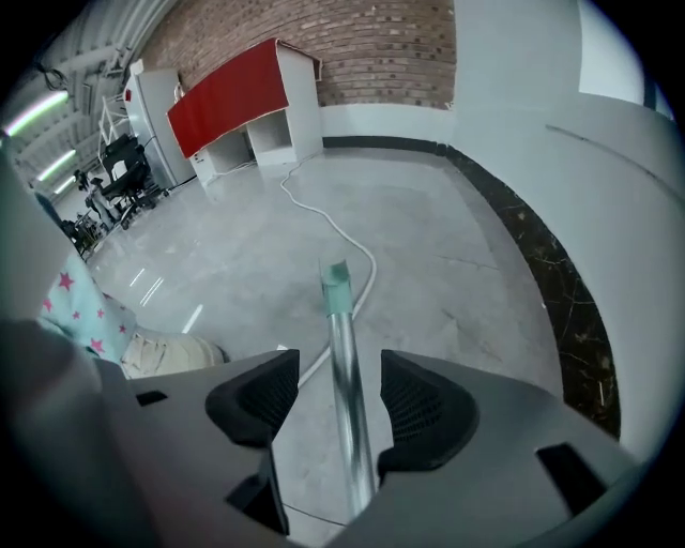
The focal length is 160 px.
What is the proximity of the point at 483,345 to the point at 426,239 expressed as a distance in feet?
0.739

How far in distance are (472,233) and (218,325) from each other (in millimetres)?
555

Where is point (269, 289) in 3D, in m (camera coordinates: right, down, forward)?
(-0.121, 0.035, 0.263)

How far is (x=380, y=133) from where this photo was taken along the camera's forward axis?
100.9cm

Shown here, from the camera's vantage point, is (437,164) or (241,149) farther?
(241,149)

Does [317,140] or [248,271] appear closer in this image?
[248,271]

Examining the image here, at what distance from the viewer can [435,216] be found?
37.2 centimetres

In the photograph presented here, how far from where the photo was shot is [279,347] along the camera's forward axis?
19.7cm

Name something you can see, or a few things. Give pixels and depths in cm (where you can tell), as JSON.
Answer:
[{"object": "red cabinet", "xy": [230, 102]}, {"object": "teal cap", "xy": [337, 284]}, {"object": "grey floor", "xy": [428, 237], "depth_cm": 32.1}, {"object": "brick wall", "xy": [353, 44]}, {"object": "dark strip", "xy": [557, 290]}]

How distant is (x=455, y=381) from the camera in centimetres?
4.7

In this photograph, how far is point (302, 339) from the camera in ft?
0.664

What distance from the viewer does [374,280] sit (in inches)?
10.10

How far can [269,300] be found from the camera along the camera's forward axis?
0.813ft

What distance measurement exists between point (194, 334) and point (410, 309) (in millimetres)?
353

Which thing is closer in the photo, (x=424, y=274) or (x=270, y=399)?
(x=270, y=399)

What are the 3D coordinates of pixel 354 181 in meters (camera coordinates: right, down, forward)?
(0.056, -0.331, 0.563)

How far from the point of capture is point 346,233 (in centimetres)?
34.5

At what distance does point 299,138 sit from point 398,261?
1.044 metres
